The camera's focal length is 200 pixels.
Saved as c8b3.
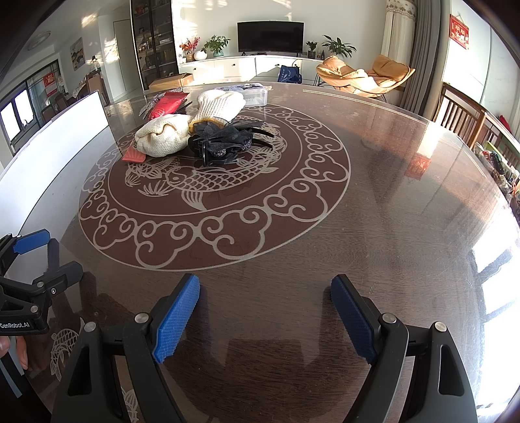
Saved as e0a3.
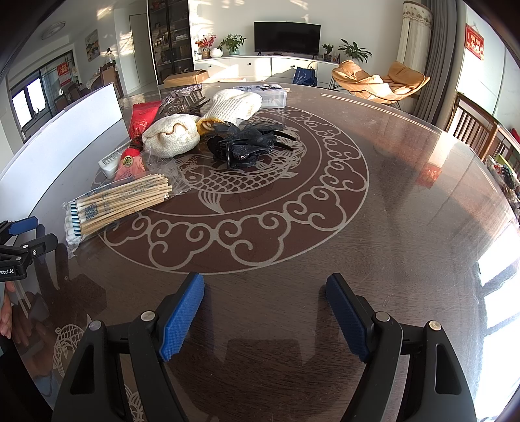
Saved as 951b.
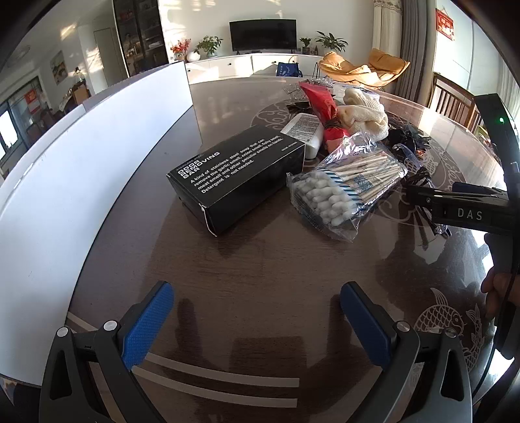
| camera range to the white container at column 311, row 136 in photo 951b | 0.17 m |
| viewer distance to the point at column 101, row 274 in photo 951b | 0.12 m |
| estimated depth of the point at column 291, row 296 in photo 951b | 0.10 m |
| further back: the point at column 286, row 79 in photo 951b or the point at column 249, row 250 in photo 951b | The point at column 286, row 79 in photo 951b |
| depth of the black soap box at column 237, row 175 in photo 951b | 0.13 m |
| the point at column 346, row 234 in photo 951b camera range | 0.12 m |
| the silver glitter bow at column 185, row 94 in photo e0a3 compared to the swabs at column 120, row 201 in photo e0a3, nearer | The swabs |
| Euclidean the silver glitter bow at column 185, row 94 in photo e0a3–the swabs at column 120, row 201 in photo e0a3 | 0.19 m |
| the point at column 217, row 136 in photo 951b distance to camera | 0.22 m |
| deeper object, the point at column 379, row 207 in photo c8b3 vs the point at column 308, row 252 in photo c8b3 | The point at column 379, row 207 in photo c8b3 |
